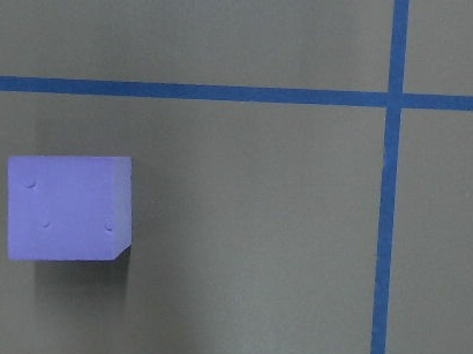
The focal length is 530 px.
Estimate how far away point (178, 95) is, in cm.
36.4
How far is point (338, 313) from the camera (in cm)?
36.8
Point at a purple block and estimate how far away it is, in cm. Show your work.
Position in the image: (69, 201)
Edges: (69, 156), (69, 260)
Size in the image = 260 − 156 = 104 px
Physical size ≈ 5.8 cm
Distance from the camera = focal length × physical size / size in the image = 530 × 5.8 / 104 = 29.6 cm
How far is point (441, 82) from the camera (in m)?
0.360
